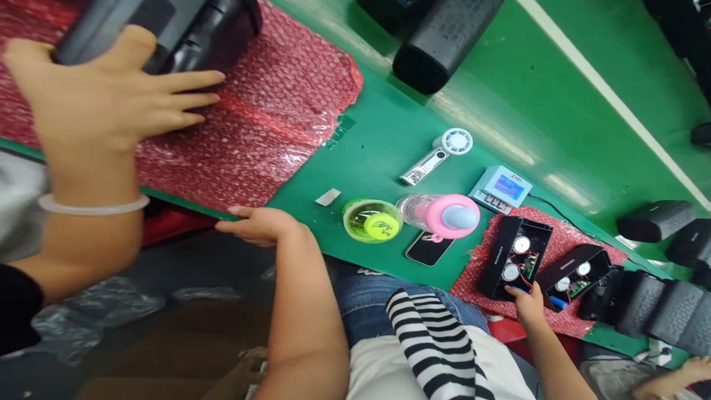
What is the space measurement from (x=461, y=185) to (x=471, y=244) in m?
0.173

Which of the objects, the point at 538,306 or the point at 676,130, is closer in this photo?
the point at 538,306

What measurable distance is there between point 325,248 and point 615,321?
0.882 metres

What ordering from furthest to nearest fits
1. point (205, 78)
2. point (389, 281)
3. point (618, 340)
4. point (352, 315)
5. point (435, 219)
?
point (618, 340), point (389, 281), point (352, 315), point (205, 78), point (435, 219)

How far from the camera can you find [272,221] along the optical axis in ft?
1.175

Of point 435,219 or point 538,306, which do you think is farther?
point 538,306

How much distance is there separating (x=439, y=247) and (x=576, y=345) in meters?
1.578

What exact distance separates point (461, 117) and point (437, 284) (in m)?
0.466

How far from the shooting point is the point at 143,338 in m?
1.452

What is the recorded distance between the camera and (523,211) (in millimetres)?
438

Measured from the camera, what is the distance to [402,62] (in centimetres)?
38.0

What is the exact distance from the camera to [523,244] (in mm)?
399

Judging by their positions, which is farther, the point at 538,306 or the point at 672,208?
the point at 672,208

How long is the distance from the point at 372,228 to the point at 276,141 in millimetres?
273

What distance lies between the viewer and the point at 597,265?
408 millimetres

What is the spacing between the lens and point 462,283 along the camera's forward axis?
17.34 inches

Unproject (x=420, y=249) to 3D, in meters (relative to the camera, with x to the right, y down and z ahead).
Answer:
(0.124, 0.130, 0.419)

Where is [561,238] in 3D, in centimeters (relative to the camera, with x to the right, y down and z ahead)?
(53.0, 13.4, 46.0)

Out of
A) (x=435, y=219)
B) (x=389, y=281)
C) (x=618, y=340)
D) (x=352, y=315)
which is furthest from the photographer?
(x=618, y=340)

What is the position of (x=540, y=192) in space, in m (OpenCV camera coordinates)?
(0.447, -0.028, 0.452)

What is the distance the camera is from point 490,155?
430 mm

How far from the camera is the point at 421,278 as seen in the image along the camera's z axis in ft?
1.404

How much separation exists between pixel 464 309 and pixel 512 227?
230 mm
